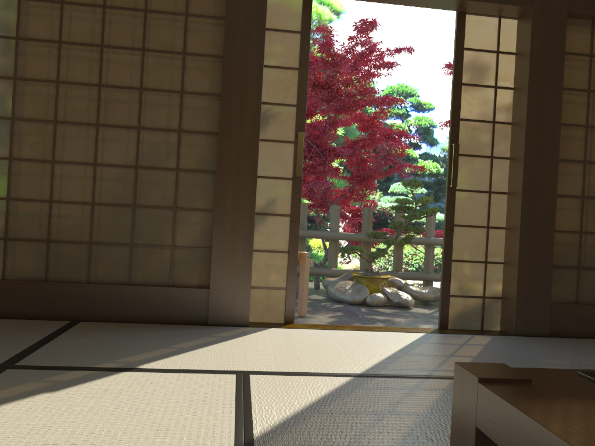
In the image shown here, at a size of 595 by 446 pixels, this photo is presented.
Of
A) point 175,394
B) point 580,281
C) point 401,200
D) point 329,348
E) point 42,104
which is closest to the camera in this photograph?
point 175,394

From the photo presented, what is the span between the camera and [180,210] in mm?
3320

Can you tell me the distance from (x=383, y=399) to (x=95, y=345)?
148 centimetres

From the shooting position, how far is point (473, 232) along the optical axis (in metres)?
3.66

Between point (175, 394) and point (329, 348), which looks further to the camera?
point (329, 348)

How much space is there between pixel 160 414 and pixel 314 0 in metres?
9.42

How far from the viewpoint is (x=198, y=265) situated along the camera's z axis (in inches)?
131

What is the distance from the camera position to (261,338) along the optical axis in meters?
2.95

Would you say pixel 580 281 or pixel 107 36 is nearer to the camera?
pixel 107 36

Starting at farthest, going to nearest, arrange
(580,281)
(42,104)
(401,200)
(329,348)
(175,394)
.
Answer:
(401,200), (580,281), (42,104), (329,348), (175,394)

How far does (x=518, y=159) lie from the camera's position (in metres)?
3.55

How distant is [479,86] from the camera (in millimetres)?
3649

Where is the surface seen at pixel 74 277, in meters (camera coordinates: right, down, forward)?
(-1.41, 0.34, 3.25)

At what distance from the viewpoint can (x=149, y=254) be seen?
3302 millimetres

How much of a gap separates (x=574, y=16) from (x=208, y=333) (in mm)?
3268

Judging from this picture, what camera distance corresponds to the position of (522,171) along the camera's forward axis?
3.50m

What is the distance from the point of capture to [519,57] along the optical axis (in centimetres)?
361

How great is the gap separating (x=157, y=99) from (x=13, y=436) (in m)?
2.29

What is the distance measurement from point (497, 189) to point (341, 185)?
6238 mm

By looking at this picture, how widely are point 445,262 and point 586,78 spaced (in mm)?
1639

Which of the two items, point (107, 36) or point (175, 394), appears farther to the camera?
point (107, 36)

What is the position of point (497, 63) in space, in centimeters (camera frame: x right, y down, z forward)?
(142, -113, 366)

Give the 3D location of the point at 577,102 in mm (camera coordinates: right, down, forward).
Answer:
(1966, -847, 3621)
